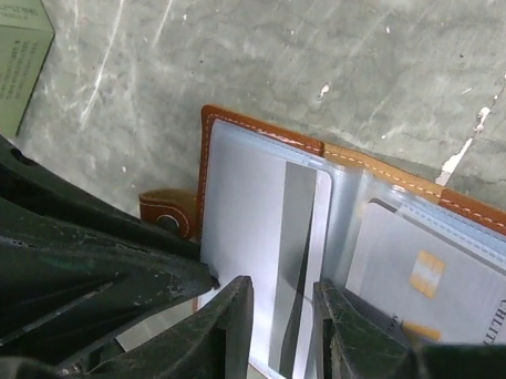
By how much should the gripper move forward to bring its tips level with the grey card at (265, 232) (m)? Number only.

0.020

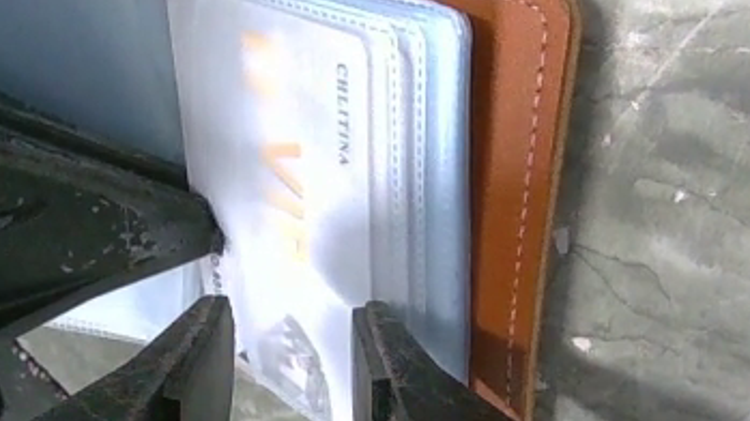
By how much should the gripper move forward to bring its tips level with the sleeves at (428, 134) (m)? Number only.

0.007

